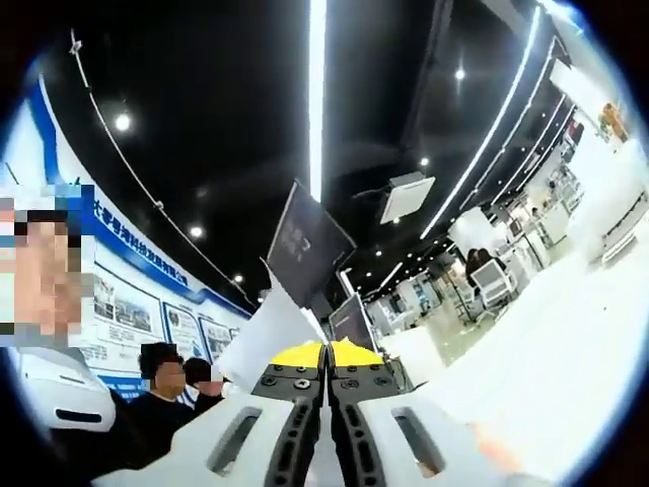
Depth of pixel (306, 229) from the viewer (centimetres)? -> 83.8 cm.
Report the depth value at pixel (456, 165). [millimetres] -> 3389 mm.
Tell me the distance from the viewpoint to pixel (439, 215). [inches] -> 190.9 in.
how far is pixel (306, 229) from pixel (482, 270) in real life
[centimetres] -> 259.2 cm.
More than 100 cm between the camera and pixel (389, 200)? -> Yes.
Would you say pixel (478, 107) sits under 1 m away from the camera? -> No.
